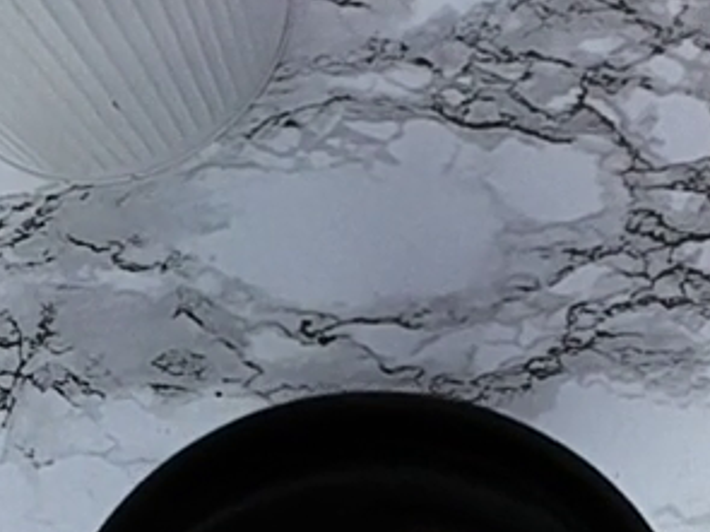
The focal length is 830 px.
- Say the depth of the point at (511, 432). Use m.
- 0.098m
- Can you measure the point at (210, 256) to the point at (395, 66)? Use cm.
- 7.3cm
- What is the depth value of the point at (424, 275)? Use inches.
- 8.5in
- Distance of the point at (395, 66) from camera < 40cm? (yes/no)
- yes
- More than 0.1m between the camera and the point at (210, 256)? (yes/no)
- yes
